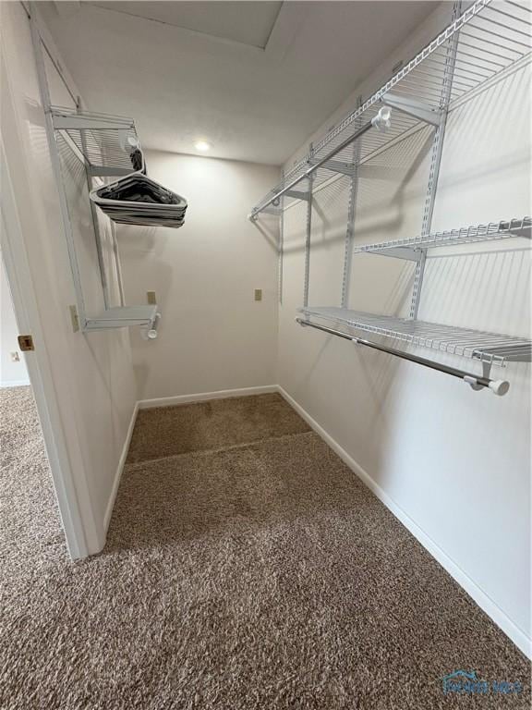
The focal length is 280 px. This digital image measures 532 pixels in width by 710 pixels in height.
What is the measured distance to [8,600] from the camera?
1.16 metres

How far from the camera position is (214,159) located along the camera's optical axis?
2484 millimetres

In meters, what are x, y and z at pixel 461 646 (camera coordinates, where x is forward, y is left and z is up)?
(1.03, -0.71, -1.06)

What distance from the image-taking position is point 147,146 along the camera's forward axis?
2252 millimetres

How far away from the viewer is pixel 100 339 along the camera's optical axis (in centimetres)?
167

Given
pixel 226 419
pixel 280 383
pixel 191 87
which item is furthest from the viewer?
pixel 280 383

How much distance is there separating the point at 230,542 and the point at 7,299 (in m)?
3.73

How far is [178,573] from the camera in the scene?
1271 mm

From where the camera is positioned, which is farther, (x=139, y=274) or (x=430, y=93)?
(x=139, y=274)

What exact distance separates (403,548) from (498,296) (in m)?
1.24

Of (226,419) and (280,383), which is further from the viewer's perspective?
(280,383)

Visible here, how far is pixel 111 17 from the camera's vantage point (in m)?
1.14

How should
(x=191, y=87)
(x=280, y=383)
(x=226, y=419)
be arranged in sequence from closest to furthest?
(x=191, y=87), (x=226, y=419), (x=280, y=383)

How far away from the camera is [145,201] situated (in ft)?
4.86

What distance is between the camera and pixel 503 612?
1064 mm

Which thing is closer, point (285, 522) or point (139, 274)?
point (285, 522)

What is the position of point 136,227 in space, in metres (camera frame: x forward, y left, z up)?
(2.43, 1.12, 1.10)

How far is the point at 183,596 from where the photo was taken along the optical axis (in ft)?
3.86

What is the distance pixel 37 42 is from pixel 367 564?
2.57m

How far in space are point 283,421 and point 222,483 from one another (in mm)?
911

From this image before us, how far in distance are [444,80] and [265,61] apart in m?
0.82

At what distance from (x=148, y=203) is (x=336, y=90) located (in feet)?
4.10

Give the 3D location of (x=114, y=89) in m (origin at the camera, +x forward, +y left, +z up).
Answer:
(1.57, 0.85, 1.48)
